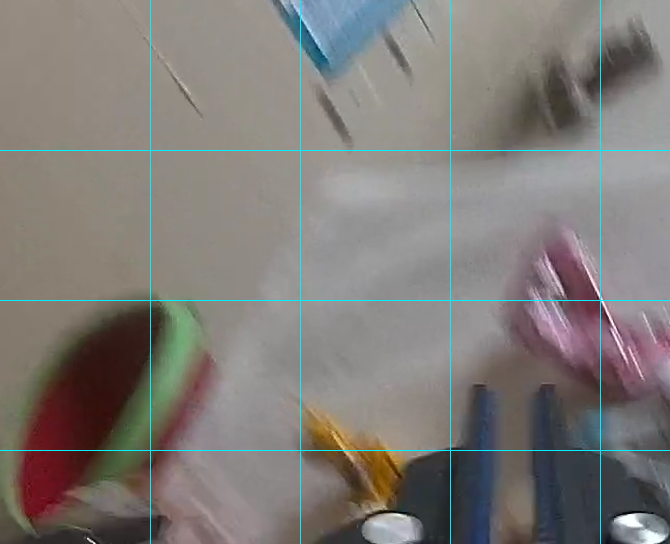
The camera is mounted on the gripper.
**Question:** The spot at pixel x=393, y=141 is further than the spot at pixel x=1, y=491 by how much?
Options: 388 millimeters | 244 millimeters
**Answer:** 388 millimeters

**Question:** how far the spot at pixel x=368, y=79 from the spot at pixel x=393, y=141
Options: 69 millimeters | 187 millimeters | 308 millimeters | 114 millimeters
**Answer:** 114 millimeters

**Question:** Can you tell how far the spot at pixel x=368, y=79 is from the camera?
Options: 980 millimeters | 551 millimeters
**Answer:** 980 millimeters

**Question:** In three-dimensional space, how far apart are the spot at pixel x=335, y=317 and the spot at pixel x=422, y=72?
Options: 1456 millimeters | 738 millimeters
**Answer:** 738 millimeters

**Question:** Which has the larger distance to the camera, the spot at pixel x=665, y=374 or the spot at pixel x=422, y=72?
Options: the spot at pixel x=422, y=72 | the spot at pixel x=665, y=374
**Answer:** the spot at pixel x=422, y=72

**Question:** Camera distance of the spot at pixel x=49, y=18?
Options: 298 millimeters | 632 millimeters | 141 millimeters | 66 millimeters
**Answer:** 632 millimeters

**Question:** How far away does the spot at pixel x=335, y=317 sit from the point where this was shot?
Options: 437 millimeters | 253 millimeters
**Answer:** 437 millimeters

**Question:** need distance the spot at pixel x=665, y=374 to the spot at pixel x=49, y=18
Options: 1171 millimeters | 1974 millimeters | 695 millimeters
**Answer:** 695 millimeters

